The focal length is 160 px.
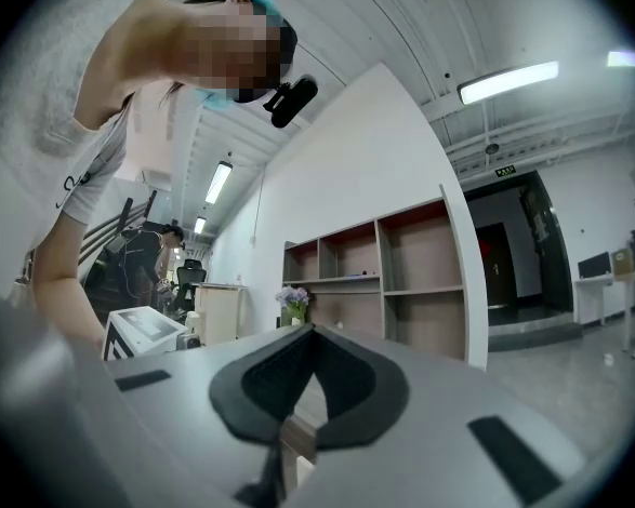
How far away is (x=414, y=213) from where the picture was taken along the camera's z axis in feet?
1.618

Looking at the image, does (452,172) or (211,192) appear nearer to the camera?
(452,172)

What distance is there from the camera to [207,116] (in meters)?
1.341

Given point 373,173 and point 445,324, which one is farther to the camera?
point 373,173

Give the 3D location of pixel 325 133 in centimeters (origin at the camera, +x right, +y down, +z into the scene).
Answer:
(5.5, -101.7, 118.4)

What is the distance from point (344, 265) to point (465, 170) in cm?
288.5

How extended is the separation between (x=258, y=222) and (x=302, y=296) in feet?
4.620

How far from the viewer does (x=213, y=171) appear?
2227 mm

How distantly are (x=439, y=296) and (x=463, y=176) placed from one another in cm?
284.5

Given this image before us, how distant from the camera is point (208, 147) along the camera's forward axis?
1778mm

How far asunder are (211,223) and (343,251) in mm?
4391

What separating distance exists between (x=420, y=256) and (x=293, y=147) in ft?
5.593

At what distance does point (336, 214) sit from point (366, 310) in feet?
1.761

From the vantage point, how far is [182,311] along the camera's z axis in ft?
7.024

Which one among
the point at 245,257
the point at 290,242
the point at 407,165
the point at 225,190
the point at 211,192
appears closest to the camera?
the point at 407,165

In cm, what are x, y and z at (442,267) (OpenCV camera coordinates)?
(42.2, 4.9, 46.6)

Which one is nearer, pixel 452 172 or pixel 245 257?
pixel 452 172

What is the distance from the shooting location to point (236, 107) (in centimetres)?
131.6

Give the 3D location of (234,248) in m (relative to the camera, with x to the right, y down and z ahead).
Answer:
(-1.293, -0.087, 2.398)

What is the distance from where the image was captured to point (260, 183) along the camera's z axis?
2.147m

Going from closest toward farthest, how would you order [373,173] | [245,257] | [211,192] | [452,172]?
[452,172] < [373,173] < [245,257] < [211,192]

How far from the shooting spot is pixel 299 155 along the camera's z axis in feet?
4.724

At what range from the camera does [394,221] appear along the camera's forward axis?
0.559m
